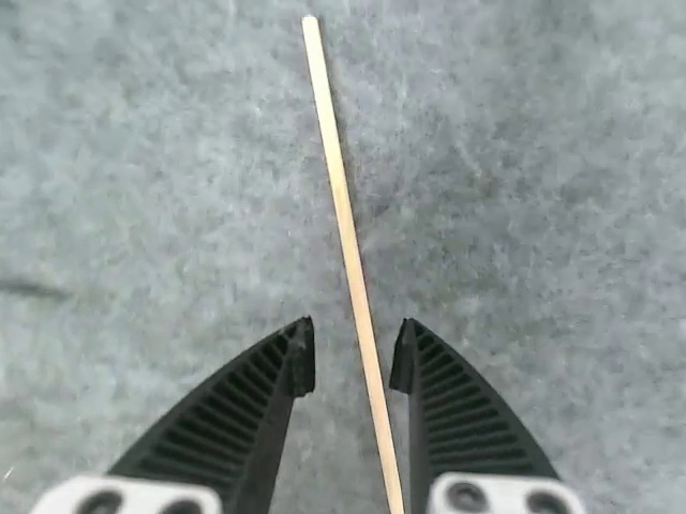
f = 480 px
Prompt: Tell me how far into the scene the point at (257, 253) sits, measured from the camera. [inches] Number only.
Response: 7.2

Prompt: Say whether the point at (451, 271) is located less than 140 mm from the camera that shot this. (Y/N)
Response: N.

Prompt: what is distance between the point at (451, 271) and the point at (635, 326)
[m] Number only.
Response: 0.077

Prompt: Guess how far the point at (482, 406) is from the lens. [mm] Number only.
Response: 96

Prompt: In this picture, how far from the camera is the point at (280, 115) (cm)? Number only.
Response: 18.1

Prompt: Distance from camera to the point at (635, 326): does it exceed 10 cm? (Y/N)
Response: Y.

